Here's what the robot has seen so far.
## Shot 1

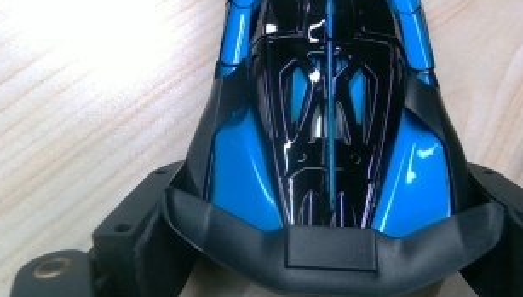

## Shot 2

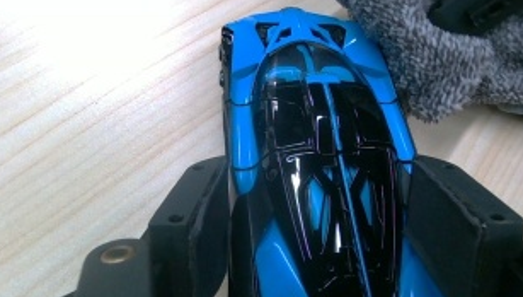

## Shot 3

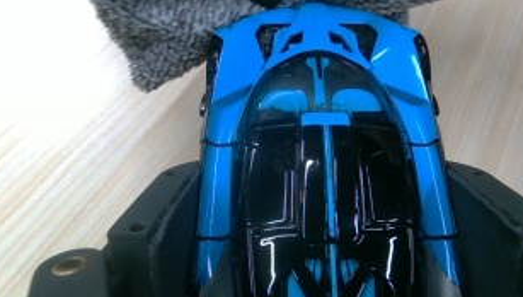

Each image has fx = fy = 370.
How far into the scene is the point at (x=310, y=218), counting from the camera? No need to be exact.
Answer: 0.07 m
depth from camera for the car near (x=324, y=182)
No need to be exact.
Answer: 0.08 m
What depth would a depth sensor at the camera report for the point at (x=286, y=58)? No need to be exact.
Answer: 0.10 m
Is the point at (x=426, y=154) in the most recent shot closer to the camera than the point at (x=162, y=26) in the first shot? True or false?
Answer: true
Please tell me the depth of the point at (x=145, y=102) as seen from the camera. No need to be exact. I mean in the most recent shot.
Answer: 0.21 m
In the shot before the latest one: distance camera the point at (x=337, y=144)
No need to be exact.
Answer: 0.10 m
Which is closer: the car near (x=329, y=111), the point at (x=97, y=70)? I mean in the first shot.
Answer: the car near (x=329, y=111)
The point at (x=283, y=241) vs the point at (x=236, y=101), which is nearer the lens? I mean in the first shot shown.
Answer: the point at (x=283, y=241)
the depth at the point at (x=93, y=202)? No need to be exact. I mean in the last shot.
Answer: 0.18 m
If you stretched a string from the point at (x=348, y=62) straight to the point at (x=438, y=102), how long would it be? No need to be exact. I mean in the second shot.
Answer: 0.04 m
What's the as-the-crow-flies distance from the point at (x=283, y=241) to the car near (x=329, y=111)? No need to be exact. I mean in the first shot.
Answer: 0.03 m
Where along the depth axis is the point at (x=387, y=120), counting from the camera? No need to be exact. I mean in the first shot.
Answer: 0.08 m
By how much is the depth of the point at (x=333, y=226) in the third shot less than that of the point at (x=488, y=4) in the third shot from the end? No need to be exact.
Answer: 0.08 m
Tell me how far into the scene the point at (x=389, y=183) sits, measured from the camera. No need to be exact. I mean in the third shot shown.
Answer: 0.08 m
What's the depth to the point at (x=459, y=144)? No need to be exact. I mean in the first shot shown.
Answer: 0.08 m
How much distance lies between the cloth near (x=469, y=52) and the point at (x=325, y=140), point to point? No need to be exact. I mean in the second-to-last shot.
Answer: 0.08 m
